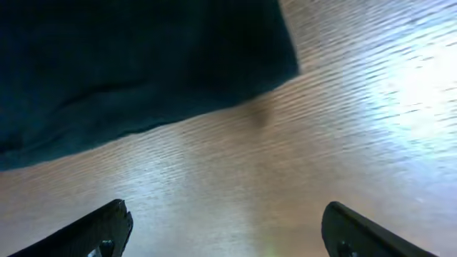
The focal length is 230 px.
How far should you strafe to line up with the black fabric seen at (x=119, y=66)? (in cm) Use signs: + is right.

-5

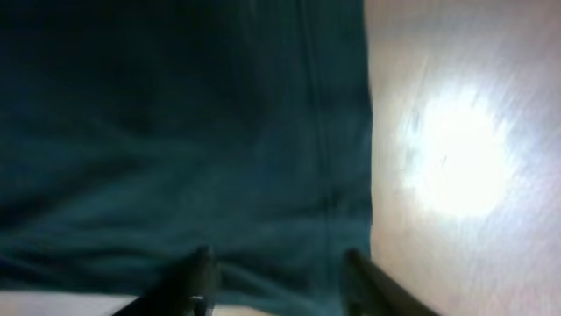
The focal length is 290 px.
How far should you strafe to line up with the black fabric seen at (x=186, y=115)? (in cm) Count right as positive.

-4

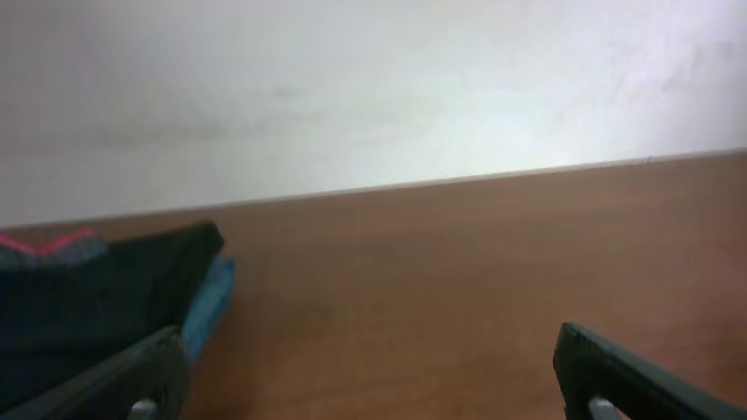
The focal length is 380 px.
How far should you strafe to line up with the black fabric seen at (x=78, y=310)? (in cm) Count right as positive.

-20

